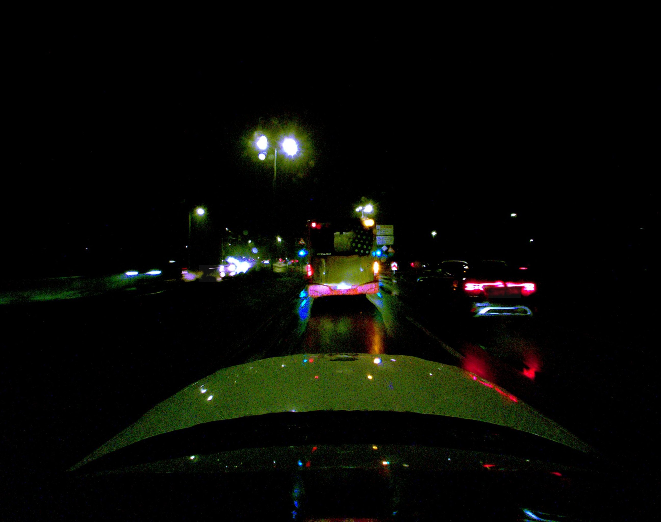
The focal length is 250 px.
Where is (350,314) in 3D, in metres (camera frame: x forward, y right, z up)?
(8.22, 0.51, -1.81)

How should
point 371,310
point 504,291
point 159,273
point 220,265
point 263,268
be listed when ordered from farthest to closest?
point 220,265 > point 159,273 > point 263,268 > point 371,310 > point 504,291

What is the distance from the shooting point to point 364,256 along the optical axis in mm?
8250

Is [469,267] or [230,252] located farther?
[230,252]

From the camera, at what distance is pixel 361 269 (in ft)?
27.1

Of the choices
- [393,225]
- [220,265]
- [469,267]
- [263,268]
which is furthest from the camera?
[220,265]

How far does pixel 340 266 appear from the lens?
8215 millimetres

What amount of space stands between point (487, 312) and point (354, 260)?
4.07 meters

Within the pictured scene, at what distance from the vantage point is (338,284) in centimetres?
825

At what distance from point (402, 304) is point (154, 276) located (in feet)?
57.7

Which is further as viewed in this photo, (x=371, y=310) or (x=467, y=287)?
(x=371, y=310)

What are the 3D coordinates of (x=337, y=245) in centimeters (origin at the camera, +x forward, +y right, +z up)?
(824, 7, 47)

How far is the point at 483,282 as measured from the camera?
543 cm

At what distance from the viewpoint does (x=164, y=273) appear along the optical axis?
1801 cm

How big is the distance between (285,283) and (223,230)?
40.4m

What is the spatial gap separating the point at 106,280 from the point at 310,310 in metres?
19.0

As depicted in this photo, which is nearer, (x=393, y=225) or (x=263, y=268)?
(x=263, y=268)

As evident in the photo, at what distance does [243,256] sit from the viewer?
8679mm

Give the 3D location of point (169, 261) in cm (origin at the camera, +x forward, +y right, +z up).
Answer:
(3373, -2252, -23)

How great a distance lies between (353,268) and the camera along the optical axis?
823cm

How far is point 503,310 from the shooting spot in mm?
5235

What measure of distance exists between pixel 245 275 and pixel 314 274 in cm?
467

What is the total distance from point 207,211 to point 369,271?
50442 millimetres
